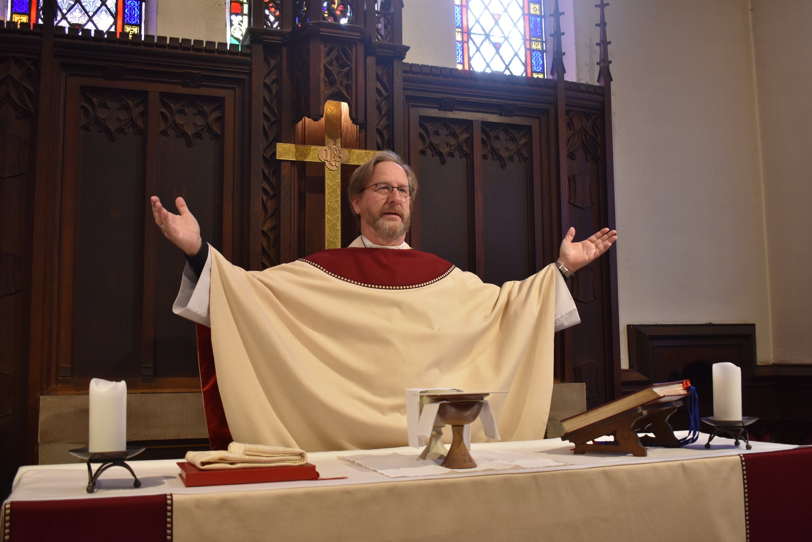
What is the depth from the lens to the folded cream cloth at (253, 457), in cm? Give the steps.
Edges: (185, 458), (306, 452)
Actual size across the line of sight ≈ 33.0 cm
Apparent size = √((306 − 185)² + (458 − 452)²) = 121 px
Focal length ≈ 710 px
Depth = focal length × actual size ÷ apparent size = 710 × 33.0 ÷ 121 = 193.6 cm
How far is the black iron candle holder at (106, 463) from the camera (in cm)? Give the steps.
Edges: (69, 451), (144, 449)
Actual size across the line of sight ≈ 19.4 cm
Apparent size = √((144 − 69)² + (451 − 449)²) = 75 px
Depth = focal length × actual size ÷ apparent size = 710 × 19.4 ÷ 75 = 183.7 cm
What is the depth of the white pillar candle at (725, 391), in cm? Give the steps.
Edges: (726, 362), (727, 420)
Actual size across the line of sight ≈ 20.4 cm
Apparent size = √((727 − 726)² + (420 − 362)²) = 58 px
Depth = focal length × actual size ÷ apparent size = 710 × 20.4 ÷ 58 = 249.7 cm
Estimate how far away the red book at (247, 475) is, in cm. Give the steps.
Edges: (179, 474), (319, 474)
Actual size across the line of sight ≈ 36.7 cm
Apparent size = 319 − 179 = 140 px
Depth = focal length × actual size ÷ apparent size = 710 × 36.7 ÷ 140 = 186.1 cm
